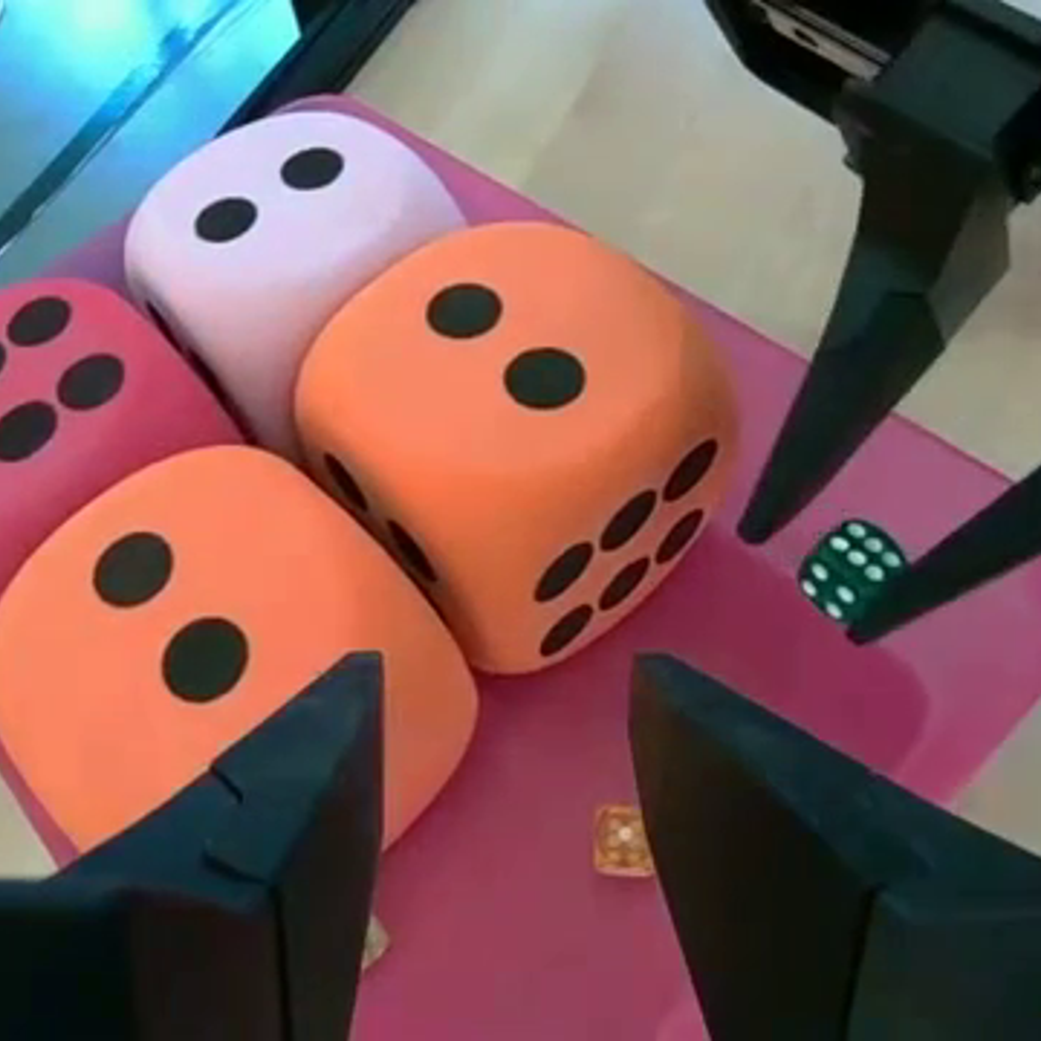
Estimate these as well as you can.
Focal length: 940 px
(1) Horizontally in the photo, is the path from the dice near (513,400) to the red die near (39,394) to the right or to the left?
Solution: left
(2) Compared with the small green die near (854,559), is the pink tray near (533,955) on the right or the left in the picture?
Solution: left
(3) Relative to the small green die near (854,559), is the pink tray near (533,955) up or down in the image?
Solution: down
(4) To get to the dice near (513,400), does the pink tray near (533,955) need to travel up or down in the frame?
Solution: up
(5) Is the small green die near (854,559) more than 0.9cm wide from edge to edge?
Solution: yes
